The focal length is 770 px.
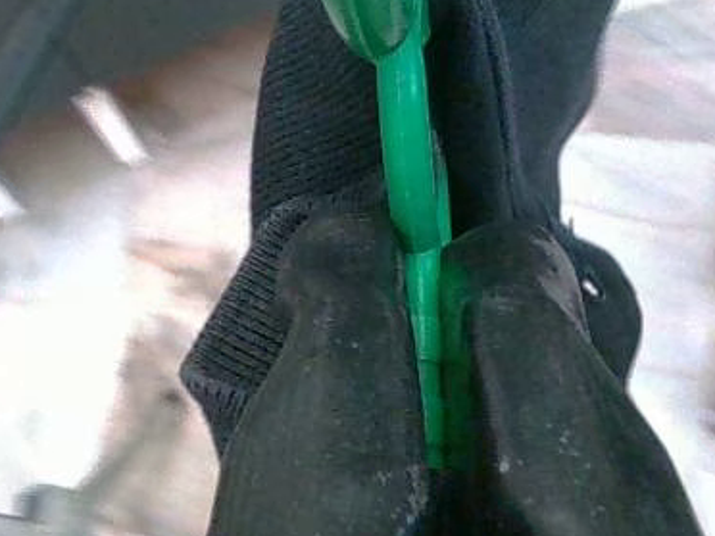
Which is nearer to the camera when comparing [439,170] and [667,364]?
[439,170]

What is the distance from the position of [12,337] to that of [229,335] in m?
0.986

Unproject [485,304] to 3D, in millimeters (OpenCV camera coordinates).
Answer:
(12, 3, 73)

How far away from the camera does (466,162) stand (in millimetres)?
104

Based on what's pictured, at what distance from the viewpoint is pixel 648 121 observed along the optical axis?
967 millimetres

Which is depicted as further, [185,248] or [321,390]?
[185,248]

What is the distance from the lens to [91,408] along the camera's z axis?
0.922 m

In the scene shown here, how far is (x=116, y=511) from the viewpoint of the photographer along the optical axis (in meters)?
0.849

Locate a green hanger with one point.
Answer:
(387, 12)

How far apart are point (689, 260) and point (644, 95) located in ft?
0.817

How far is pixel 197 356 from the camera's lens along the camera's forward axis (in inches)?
4.48

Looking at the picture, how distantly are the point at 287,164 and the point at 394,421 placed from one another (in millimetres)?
64

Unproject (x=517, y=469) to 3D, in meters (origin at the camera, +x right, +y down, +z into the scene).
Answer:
(0.012, 0.015, 0.058)

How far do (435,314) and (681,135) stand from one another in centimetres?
96.0

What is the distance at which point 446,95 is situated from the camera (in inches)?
3.90

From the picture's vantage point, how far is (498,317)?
70 millimetres

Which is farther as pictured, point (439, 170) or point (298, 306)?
point (439, 170)

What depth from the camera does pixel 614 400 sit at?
0.065 m
